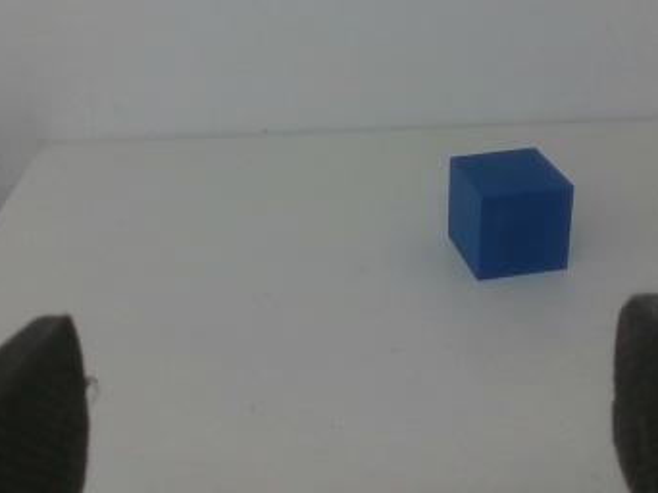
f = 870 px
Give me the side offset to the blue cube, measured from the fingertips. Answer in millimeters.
89 mm to the right.
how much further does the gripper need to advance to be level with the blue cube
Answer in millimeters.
Roughly 306 mm.
